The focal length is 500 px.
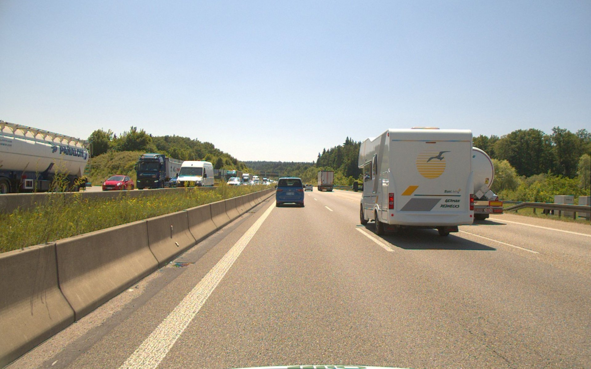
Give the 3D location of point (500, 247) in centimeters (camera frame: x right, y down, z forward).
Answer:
(485, 153, 1204)

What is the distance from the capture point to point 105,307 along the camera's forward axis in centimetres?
610

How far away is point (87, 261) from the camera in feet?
20.3

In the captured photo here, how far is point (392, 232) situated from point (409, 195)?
216 cm

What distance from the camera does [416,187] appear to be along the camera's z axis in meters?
12.1

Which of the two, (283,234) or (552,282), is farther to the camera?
(283,234)

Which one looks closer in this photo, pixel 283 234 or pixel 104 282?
pixel 104 282

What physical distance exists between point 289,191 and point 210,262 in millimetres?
21967

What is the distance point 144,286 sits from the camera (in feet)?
24.3

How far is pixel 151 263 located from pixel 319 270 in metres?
2.87

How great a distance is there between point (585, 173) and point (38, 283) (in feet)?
277

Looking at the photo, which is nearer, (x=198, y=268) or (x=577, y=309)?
(x=577, y=309)

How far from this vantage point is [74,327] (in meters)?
5.26

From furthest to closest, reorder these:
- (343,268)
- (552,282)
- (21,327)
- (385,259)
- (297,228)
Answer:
(297,228)
(385,259)
(343,268)
(552,282)
(21,327)

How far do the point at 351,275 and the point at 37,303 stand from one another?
475 centimetres

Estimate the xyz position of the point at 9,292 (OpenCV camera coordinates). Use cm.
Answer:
(-260, 95, 443)

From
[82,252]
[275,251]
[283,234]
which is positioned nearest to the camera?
[82,252]

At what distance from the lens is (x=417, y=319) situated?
557 cm

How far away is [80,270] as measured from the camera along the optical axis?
6020mm

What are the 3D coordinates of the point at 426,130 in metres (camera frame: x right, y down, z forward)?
(3.09, -1.18, 12.14)

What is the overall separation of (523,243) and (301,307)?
28.9 feet

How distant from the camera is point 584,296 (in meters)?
6.81

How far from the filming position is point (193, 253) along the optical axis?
1074cm
